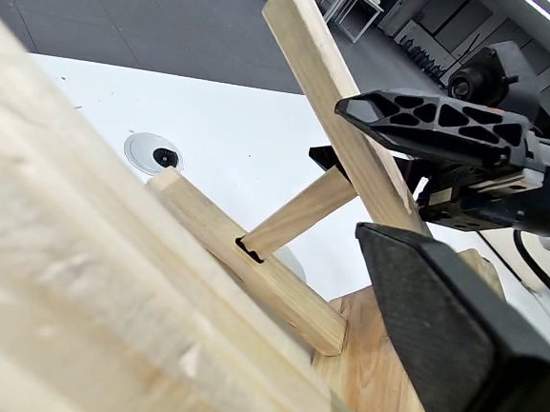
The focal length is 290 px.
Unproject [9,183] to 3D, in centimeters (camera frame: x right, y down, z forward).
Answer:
(-5.9, -0.5, 6.3)

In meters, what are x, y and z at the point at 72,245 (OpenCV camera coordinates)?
(-0.048, 0.009, 0.066)

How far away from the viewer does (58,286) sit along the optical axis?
0.194 feet

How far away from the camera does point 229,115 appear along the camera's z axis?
1.432 ft

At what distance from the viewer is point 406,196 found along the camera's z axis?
17.4 centimetres

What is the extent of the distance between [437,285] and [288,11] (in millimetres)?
163

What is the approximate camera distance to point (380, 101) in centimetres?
14.3

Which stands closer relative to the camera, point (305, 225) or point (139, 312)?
point (139, 312)

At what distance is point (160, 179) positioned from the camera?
254mm

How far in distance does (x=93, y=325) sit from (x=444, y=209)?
0.18m

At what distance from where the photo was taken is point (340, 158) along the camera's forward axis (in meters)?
0.18

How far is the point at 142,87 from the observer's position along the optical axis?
0.37 meters

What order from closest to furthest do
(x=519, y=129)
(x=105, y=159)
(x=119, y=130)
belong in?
(x=105, y=159)
(x=519, y=129)
(x=119, y=130)

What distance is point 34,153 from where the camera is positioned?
0.07 m

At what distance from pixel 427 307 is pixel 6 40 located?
13.7 centimetres

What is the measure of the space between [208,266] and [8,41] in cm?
9.1

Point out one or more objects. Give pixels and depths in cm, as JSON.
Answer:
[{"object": "crossbar", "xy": [297, 211], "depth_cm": 21.7}]

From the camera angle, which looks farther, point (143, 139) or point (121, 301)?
point (143, 139)
